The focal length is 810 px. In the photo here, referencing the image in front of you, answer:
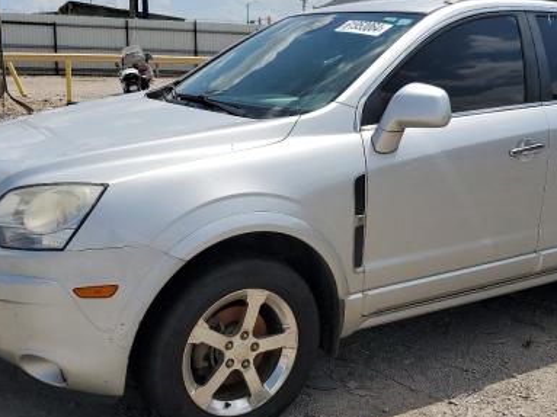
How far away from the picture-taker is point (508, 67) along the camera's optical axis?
401cm

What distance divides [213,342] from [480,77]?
6.10 feet

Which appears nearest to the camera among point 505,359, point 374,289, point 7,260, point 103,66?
point 7,260

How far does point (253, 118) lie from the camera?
3.47 m

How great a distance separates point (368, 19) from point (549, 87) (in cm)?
100

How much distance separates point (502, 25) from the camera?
4.03 metres

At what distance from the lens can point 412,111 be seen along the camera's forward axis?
10.6ft

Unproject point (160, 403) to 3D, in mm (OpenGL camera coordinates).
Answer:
(-441, -731, -3044)

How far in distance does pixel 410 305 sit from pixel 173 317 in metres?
1.22

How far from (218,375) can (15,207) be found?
0.99 meters

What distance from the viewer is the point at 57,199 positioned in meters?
2.92

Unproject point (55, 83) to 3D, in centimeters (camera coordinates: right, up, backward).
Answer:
(-723, 407, -2671)

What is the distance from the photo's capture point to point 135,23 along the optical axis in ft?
120

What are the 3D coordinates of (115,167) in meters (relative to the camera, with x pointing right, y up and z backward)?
(-0.59, 0.15, -2.98)

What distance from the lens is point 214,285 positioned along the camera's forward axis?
9.95 ft

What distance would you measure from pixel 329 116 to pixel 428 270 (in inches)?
33.9

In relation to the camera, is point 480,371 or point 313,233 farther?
point 480,371

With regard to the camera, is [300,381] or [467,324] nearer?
[300,381]

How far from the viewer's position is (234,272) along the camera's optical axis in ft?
10.1

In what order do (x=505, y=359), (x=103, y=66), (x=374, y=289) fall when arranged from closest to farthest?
(x=374, y=289), (x=505, y=359), (x=103, y=66)

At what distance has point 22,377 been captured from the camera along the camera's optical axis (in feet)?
12.4

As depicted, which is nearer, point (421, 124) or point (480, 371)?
point (421, 124)

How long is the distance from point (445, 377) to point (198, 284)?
5.03 ft
